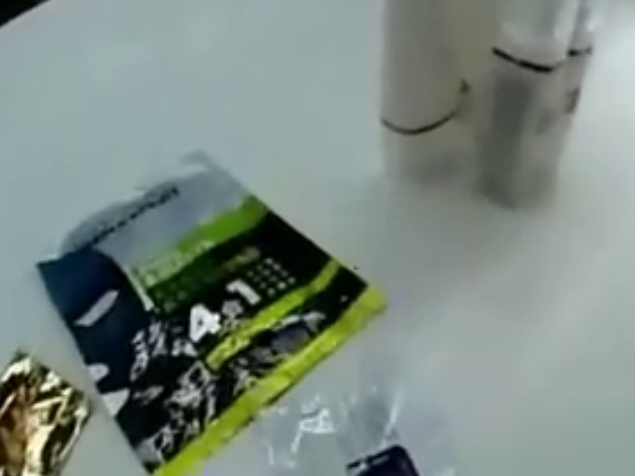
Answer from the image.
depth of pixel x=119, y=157 Around 29.7 cm
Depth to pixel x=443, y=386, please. Around 16.9 cm
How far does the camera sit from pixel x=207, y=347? Around 18.9 cm
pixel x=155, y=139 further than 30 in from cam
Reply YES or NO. NO
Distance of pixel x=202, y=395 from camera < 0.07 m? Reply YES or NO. NO
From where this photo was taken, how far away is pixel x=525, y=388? Around 16.3 cm
